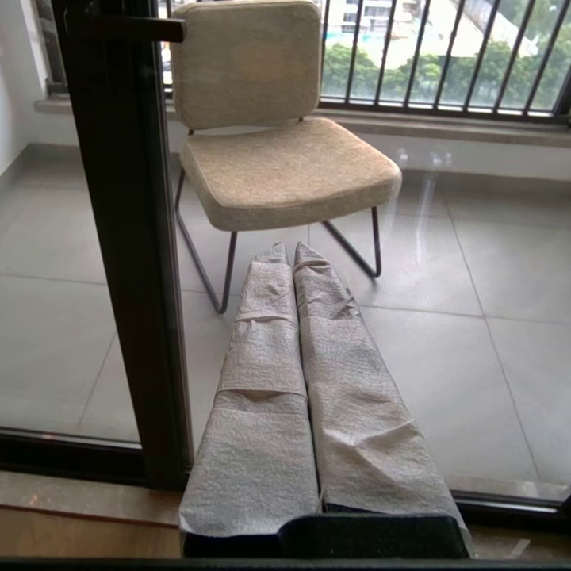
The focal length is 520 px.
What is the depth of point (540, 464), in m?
1.35
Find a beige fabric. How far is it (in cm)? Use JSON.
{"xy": [293, 175], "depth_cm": 160.2}
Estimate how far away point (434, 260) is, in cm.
191.0
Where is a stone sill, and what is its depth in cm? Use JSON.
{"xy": [367, 124], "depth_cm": 214.6}
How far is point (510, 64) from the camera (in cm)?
206.6
